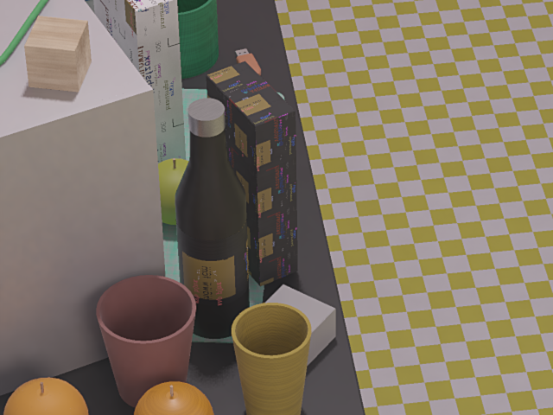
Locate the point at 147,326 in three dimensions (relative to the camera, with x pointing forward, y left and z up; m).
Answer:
(1.878, 0.110, -0.101)

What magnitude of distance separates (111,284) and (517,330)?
3.913ft

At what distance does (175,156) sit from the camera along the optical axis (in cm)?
210.2

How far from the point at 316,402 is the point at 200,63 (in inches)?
18.67

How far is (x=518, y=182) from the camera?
318.5cm

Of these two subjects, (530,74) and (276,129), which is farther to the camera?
(530,74)

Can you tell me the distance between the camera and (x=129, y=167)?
1.787 metres

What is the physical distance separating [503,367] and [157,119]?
0.975m

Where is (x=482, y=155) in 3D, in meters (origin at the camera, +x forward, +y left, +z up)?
(3.234, -0.303, 0.077)

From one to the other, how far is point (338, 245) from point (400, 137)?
0.260 meters

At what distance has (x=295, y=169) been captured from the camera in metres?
1.908

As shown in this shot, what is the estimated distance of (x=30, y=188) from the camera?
1.752m

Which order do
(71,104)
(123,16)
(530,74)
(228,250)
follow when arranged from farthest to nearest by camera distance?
(530,74), (123,16), (228,250), (71,104)

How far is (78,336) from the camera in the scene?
1875 millimetres

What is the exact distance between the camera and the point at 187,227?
1.847 meters

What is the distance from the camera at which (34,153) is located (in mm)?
1732

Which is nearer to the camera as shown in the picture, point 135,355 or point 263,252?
point 135,355
